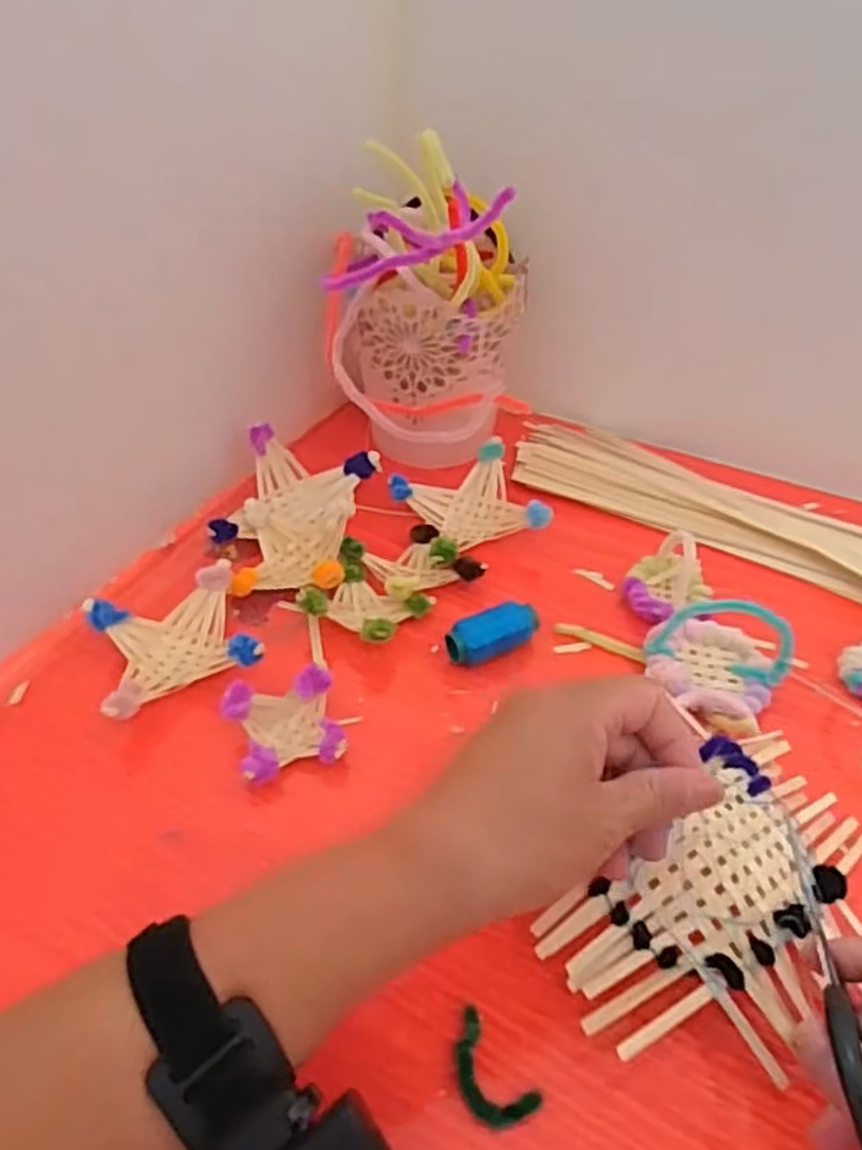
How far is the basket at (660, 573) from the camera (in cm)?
52.0
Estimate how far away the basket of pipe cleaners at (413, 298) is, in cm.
55.2
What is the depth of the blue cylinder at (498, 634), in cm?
48.9
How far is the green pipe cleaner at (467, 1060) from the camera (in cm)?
32.9
